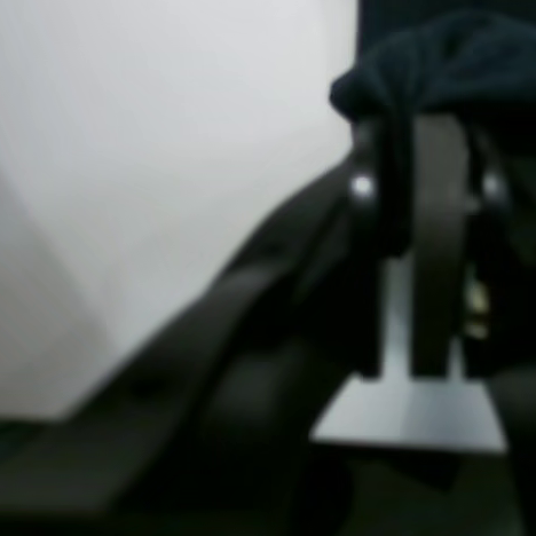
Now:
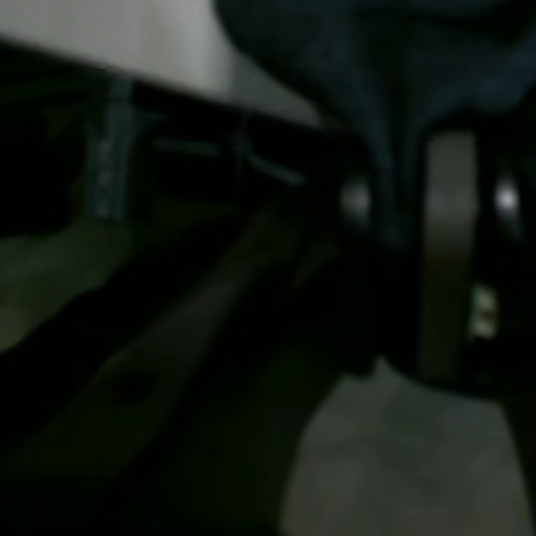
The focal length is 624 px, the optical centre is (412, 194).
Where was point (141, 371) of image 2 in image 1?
on the gripper
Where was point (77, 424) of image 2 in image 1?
on the gripper
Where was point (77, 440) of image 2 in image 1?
on the gripper
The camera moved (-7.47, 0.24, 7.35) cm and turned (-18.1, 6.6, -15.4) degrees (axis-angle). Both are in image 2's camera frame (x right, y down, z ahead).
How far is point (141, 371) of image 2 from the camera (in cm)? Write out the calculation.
Match in image 1: it moves with the camera, so can't triangulate
Estimated depth ≈ 6.2 cm
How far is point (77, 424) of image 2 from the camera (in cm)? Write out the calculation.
Match in image 1: it moves with the camera, so can't triangulate
Estimated depth ≈ 5.6 cm
